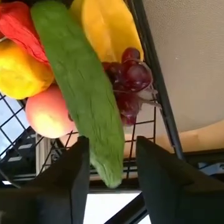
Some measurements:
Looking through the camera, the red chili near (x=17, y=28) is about 0.169 m away.
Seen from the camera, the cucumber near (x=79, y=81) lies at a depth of 0.144 m.
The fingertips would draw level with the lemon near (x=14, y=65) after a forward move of 0.101 m.
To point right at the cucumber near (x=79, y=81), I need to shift 0.021 m left and 0.026 m up.
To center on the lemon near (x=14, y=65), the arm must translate left.
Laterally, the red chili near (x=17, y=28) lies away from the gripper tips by 0.075 m left.
